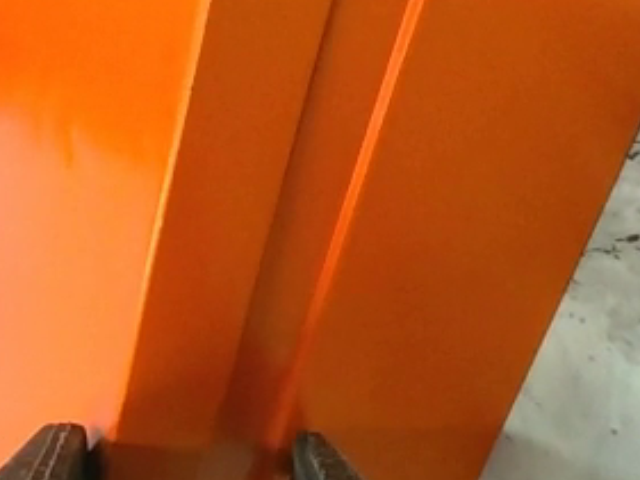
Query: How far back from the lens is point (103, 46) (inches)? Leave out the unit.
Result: 5.5
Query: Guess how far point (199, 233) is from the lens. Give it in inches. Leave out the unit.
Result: 4.7
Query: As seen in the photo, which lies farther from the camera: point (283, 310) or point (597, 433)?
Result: point (597, 433)
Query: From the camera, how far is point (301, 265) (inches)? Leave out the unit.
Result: 5.0
